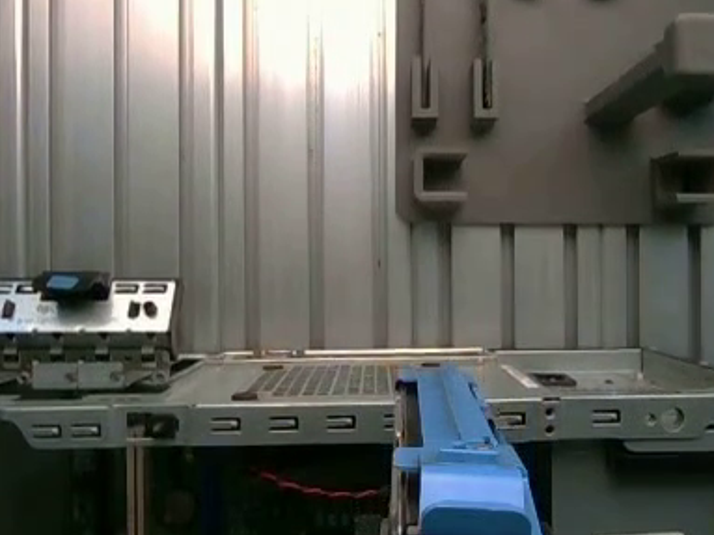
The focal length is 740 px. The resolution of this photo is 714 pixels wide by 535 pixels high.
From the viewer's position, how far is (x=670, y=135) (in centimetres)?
44.8

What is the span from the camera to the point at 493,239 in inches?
17.98

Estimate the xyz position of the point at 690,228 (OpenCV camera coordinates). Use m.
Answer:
(0.213, -0.025, 0.456)

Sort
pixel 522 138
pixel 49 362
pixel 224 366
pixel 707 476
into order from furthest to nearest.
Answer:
pixel 522 138, pixel 224 366, pixel 49 362, pixel 707 476

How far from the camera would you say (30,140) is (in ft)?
1.539

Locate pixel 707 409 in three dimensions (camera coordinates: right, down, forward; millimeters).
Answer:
(139, 56, 283)

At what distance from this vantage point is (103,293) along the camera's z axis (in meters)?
0.336

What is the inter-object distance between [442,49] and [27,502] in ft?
1.139

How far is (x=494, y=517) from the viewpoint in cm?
11.3

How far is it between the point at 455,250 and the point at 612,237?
100 millimetres

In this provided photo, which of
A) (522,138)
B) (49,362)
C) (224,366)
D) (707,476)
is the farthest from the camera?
(522,138)

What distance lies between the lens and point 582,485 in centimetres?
29.9

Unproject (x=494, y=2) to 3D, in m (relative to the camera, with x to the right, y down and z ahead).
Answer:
(0.086, -0.164, 0.451)

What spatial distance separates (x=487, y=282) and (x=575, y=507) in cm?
18.3

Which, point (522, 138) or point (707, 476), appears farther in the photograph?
point (522, 138)

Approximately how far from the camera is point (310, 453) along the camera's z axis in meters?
0.303

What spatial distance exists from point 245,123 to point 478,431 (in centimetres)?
35.2

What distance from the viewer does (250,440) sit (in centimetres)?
28.9

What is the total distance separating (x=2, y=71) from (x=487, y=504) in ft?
1.499

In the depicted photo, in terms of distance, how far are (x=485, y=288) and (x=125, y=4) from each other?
0.286m

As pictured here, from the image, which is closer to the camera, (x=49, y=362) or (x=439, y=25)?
(x=49, y=362)

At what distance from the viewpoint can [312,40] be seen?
464mm

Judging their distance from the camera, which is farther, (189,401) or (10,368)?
(10,368)
